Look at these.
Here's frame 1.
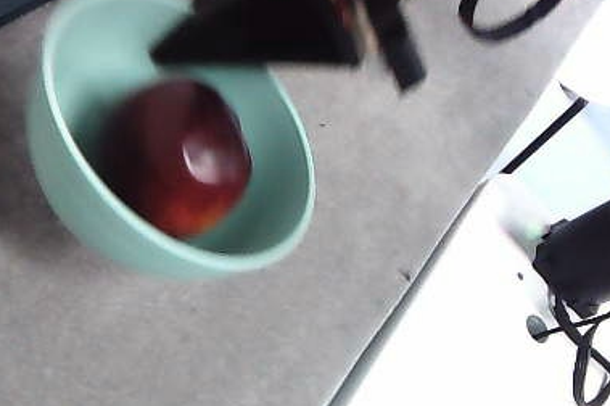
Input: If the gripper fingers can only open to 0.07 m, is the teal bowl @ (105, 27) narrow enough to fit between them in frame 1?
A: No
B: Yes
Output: A
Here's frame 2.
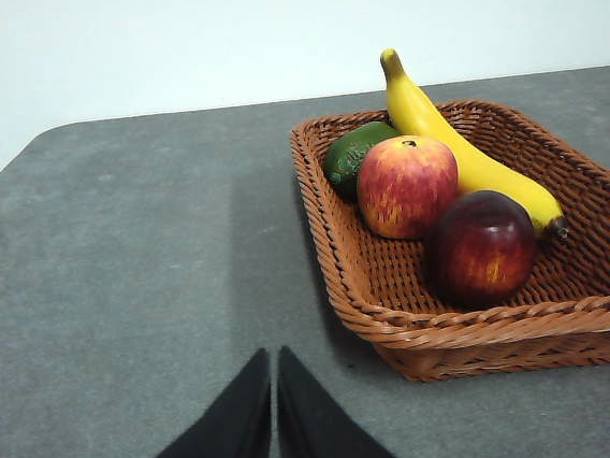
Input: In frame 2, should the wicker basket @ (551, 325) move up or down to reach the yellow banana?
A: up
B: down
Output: A
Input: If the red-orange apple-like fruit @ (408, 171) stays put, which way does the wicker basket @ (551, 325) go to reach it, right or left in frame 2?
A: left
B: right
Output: A
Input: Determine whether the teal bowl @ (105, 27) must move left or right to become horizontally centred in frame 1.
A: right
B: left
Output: A
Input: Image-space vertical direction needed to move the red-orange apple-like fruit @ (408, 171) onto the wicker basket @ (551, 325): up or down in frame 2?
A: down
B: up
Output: A
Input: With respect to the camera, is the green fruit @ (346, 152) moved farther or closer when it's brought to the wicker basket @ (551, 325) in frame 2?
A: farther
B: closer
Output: B
